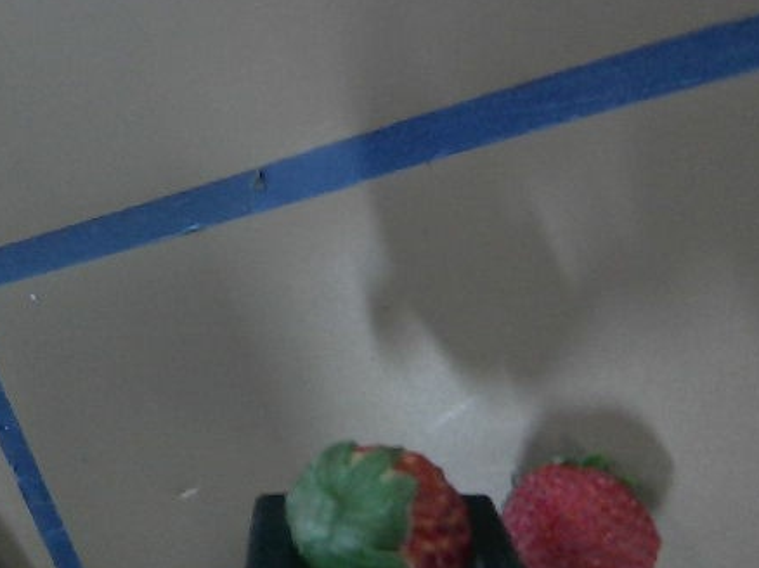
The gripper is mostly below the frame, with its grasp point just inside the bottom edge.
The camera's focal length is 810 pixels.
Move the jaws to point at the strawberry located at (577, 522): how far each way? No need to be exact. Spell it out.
Right: four centimetres / up: zero centimetres

